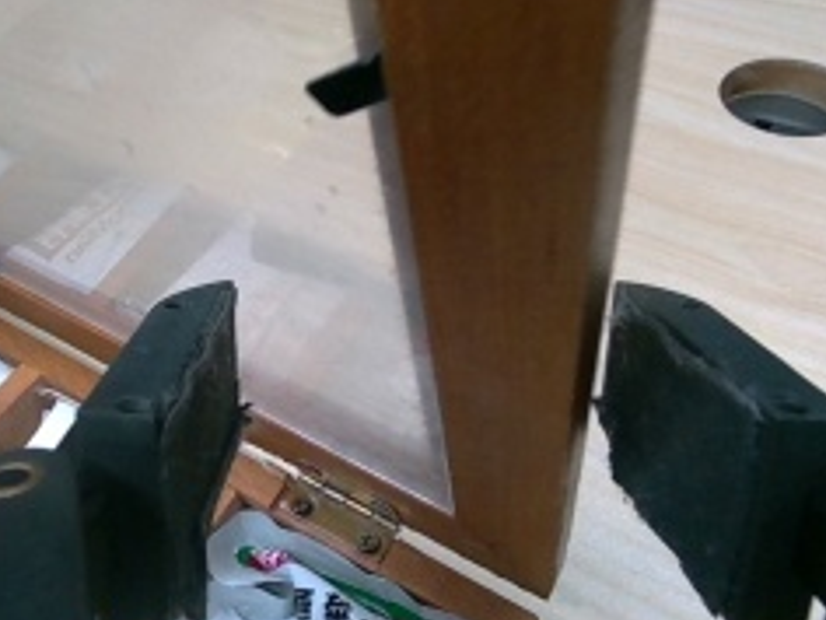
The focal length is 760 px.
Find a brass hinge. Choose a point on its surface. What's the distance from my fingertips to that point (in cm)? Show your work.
Where the fingertips would meet: at (415, 331), depth: about 11.2 cm
Brass hinge: at (348, 520), depth: about 15.1 cm
Forward = object depth - fingertip depth = 15.1 - 11.2 = 3.9 cm
Right of the fingertips: about -1.0 cm
Down from the fingertips: about 4.0 cm
Total distance = sqrt(forward^2 + right^2 + down^2) = sqrt(3.9^2 + (-1.0)^2 + 4.0^2) = 5.7 cm
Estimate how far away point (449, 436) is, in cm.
11.7
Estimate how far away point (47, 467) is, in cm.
6.4
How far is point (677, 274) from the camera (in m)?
0.244
